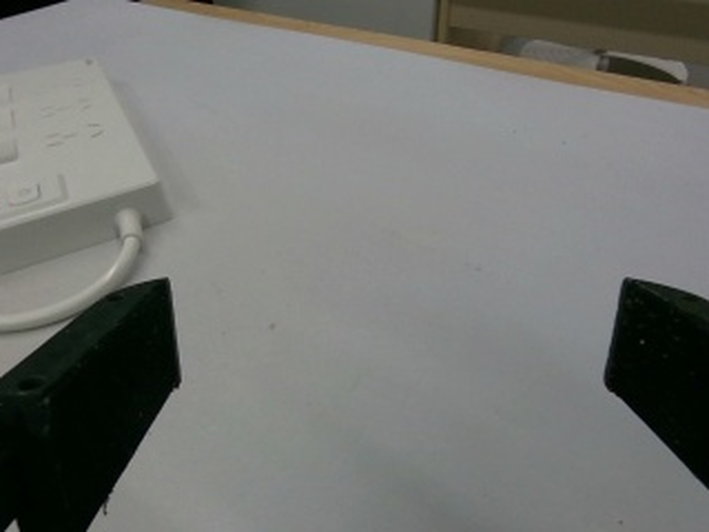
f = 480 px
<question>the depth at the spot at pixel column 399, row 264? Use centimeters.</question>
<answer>Approximately 22.3 cm.</answer>
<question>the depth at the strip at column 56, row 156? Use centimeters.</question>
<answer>Approximately 25.7 cm.</answer>
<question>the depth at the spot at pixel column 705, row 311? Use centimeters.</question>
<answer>Approximately 8.0 cm.</answer>
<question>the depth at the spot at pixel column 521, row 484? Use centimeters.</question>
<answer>Approximately 14.7 cm.</answer>
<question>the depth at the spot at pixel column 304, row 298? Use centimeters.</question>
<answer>Approximately 20.8 cm.</answer>
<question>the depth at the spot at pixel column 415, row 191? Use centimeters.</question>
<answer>Approximately 26.6 cm.</answer>
